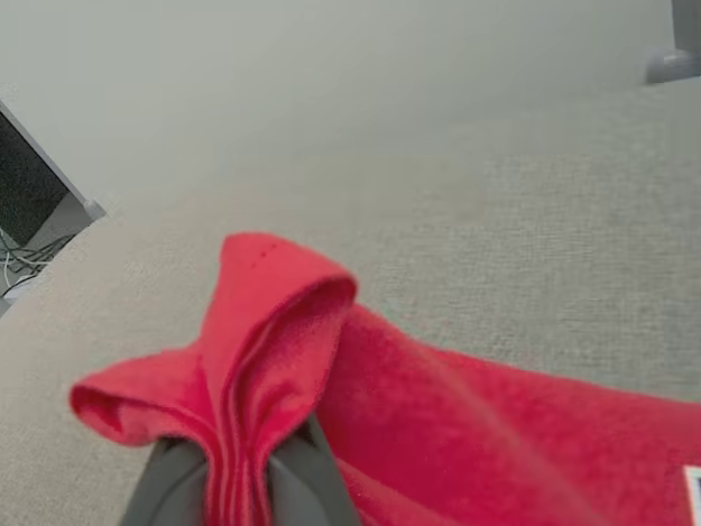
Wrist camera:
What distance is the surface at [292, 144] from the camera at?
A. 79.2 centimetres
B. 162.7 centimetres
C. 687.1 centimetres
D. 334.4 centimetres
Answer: A. 79.2 centimetres
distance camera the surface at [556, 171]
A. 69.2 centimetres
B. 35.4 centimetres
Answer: B. 35.4 centimetres
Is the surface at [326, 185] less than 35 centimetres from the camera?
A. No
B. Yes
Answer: A. No
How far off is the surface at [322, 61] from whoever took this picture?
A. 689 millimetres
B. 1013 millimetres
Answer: A. 689 millimetres
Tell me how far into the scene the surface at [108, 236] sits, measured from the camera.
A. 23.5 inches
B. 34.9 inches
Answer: A. 23.5 inches
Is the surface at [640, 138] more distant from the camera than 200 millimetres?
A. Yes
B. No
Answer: A. Yes
